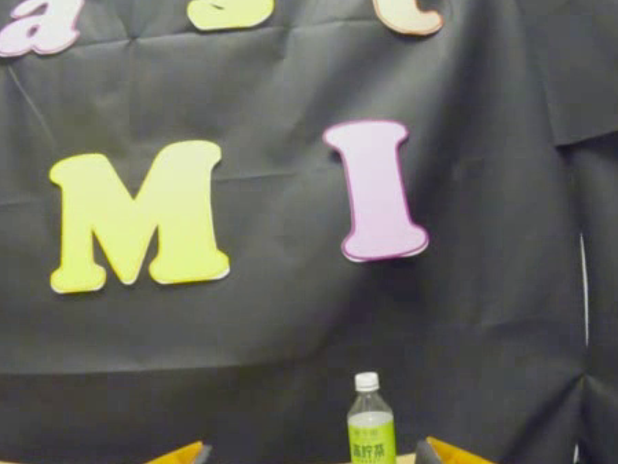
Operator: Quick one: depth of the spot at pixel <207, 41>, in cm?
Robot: About 89.0 centimeters from the camera.
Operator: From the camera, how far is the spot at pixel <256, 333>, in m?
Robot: It's 0.786 meters away.
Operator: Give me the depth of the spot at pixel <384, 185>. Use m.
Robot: That's 0.842 meters.
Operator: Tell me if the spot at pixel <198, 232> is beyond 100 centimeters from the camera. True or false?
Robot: False
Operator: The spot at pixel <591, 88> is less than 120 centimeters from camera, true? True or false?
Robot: True
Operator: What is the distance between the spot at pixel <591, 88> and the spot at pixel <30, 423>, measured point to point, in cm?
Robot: Looks like 139.5 centimeters.
